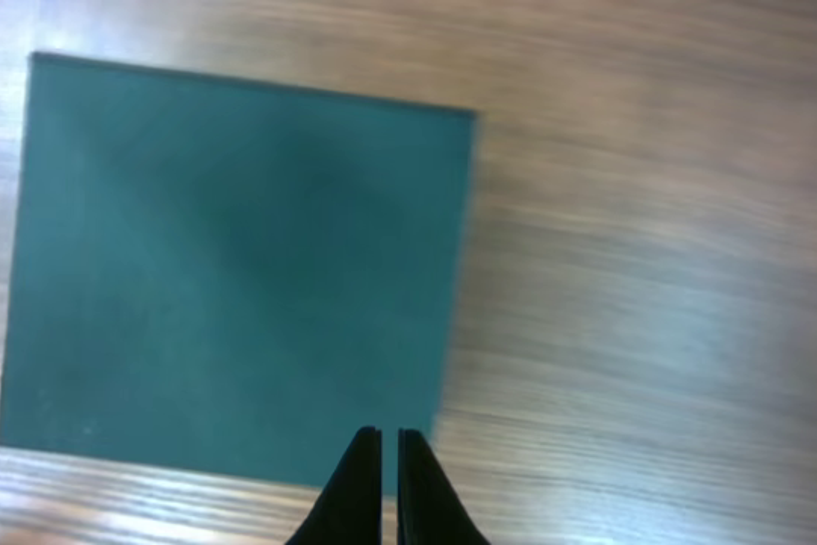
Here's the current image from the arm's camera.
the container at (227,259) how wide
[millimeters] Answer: Around 198 millimeters
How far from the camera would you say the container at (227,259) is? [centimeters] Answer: Around 22.0 centimeters
